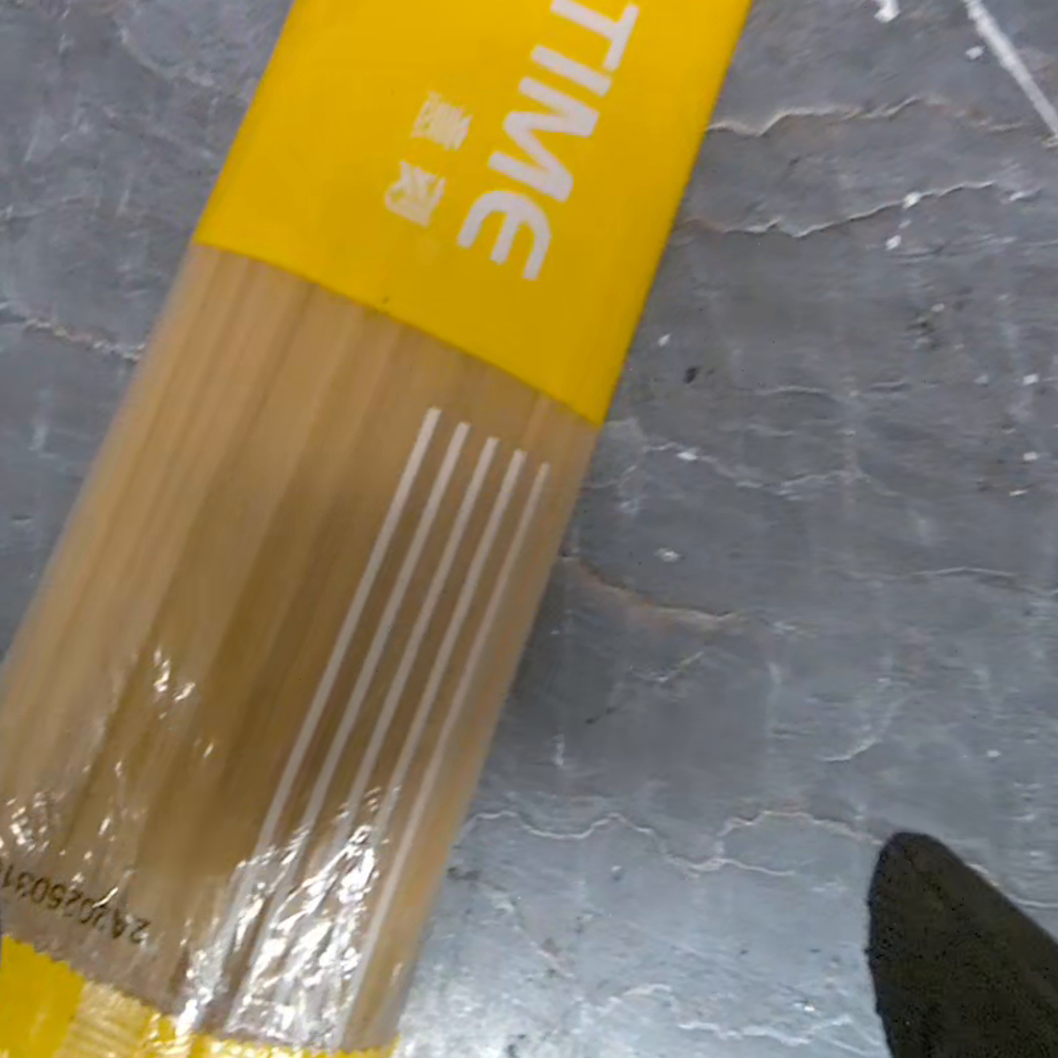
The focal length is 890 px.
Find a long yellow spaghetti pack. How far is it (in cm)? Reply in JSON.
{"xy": [219, 768], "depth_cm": 14.2}
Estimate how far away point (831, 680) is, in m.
0.171
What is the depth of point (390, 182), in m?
0.158
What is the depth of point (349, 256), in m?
0.156
